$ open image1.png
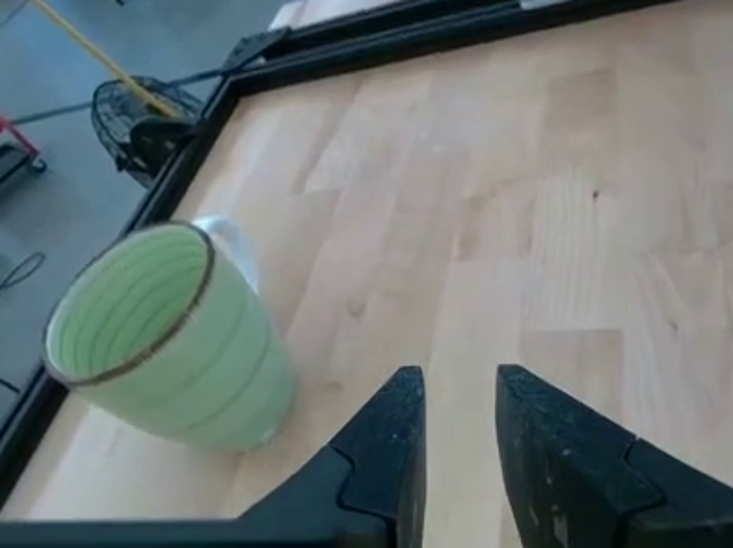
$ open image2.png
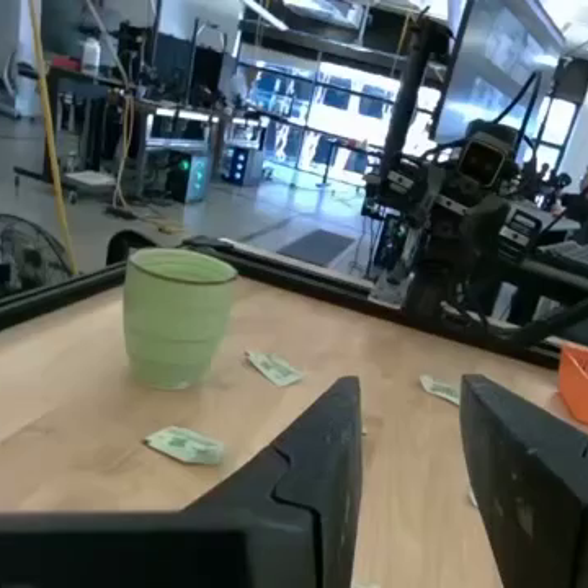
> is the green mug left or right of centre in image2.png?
left
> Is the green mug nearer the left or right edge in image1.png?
left
